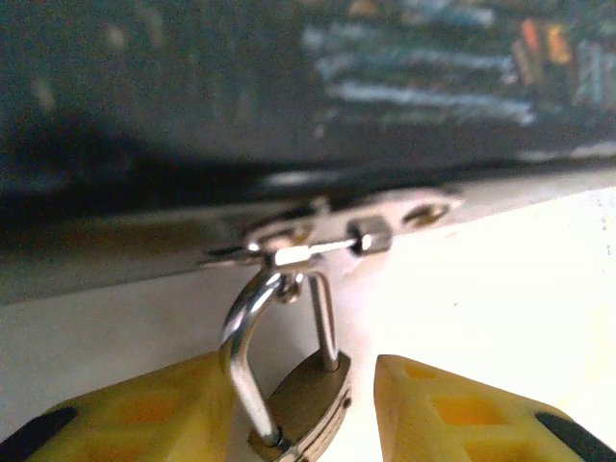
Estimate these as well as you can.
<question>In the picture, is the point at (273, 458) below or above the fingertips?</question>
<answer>The point at (273, 458) appears below the fingertips in the picture.</answer>
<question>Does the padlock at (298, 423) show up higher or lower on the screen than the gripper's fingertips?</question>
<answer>In the image, the padlock at (298, 423) appears lower than the gripper's fingertips.</answer>
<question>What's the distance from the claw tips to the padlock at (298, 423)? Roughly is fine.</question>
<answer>I estimate 1 cm.</answer>
